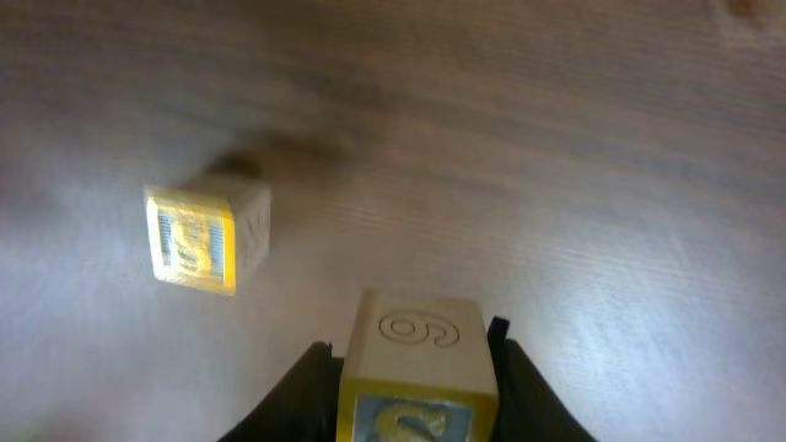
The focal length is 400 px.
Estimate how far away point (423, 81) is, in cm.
13.1
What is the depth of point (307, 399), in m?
0.067
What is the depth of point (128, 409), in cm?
21.7
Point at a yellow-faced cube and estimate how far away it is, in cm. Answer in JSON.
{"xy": [419, 381], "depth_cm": 7.1}
